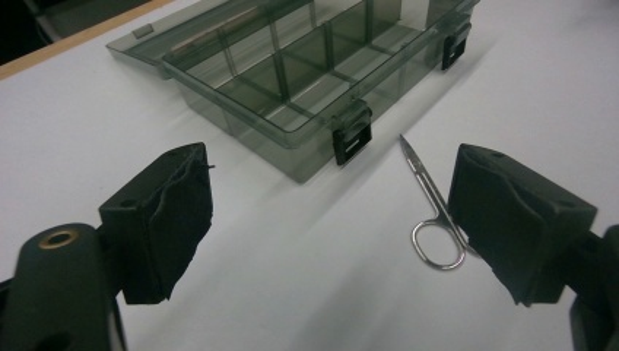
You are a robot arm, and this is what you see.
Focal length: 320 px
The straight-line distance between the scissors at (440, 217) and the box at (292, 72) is 0.14 m.
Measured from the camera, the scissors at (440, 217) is 0.16 m away.
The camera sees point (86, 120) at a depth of 0.25 m.
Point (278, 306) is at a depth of 0.14 m.
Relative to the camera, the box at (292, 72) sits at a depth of 0.22 m.
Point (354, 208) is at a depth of 0.17 m.
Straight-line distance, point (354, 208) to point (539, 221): 0.10 m.
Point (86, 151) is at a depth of 0.22 m.
